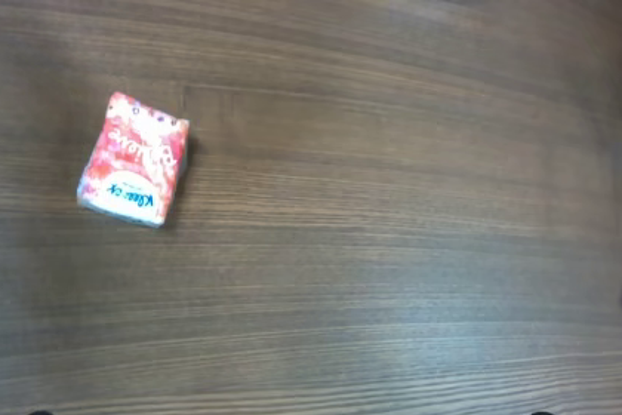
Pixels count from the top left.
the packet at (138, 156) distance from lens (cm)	30.4
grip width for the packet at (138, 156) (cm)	5.2
